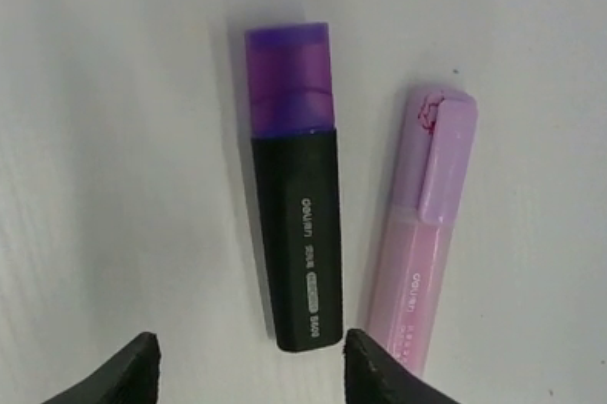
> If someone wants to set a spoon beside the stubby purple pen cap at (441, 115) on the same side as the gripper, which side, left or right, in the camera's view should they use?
left
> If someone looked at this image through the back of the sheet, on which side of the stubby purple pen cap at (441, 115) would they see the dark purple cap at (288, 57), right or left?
right
